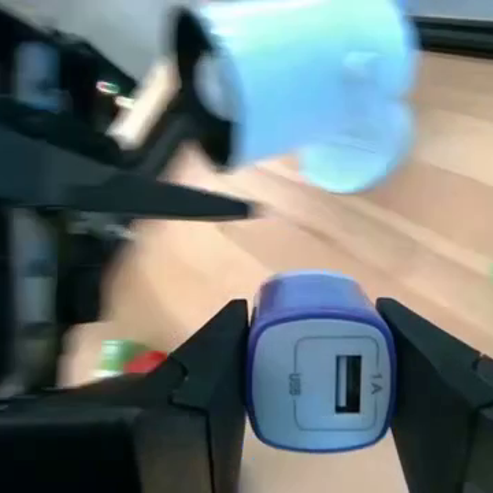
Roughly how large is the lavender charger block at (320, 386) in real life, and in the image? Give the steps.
Physical size ≈ 3.7 cm
Edges: (320, 273), (320, 452)
Size in pixels = 452 - 273 = 179 px
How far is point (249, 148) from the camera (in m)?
0.28
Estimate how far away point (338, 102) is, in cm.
29.5
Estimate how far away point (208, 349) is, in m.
0.08
